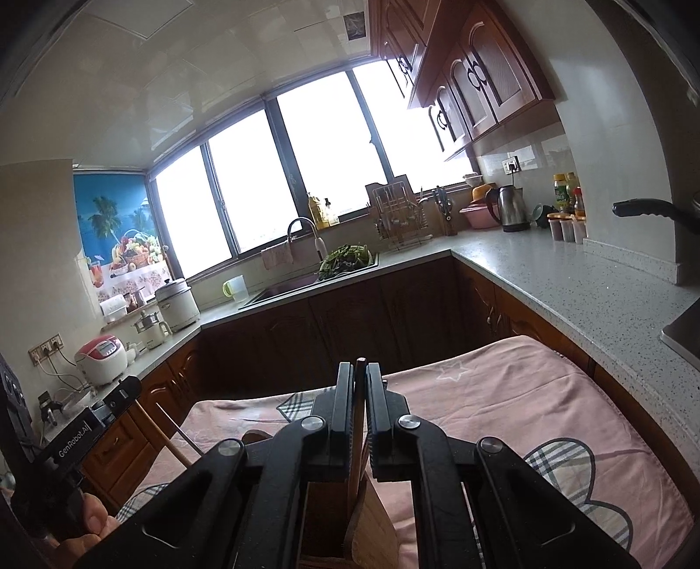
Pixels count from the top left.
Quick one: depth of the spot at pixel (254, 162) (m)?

1.83

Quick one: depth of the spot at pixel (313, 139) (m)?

1.75

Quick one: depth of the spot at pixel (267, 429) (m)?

0.44

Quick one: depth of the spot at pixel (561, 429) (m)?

0.23

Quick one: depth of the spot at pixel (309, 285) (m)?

1.37

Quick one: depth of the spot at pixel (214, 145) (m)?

1.80

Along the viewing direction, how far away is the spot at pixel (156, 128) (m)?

1.30

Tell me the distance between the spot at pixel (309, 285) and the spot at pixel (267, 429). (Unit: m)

0.98

